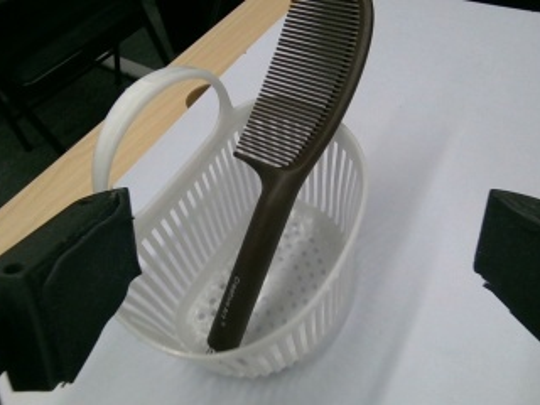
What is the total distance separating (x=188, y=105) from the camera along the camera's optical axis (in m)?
0.373

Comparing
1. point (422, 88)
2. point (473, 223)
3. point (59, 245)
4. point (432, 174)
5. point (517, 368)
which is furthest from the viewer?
point (422, 88)

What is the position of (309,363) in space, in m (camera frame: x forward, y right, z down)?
(0.213, 0.023, 0.094)

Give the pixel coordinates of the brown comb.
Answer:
(294,159)

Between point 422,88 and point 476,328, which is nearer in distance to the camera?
point 476,328

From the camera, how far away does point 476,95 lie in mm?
327

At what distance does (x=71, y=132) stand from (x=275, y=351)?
57.13 inches

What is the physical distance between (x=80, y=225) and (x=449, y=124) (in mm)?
312

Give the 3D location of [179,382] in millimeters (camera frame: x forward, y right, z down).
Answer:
(215, -53, 105)

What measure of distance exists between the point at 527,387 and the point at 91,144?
0.402 metres

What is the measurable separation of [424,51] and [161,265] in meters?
0.338

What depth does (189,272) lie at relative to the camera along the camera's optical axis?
221 millimetres

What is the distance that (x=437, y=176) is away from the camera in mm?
280

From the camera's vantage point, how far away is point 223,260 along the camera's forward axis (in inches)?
9.55

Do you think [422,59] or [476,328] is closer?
[476,328]

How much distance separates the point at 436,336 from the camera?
0.213 meters

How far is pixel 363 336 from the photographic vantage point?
0.218m

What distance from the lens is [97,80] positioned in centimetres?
154.9
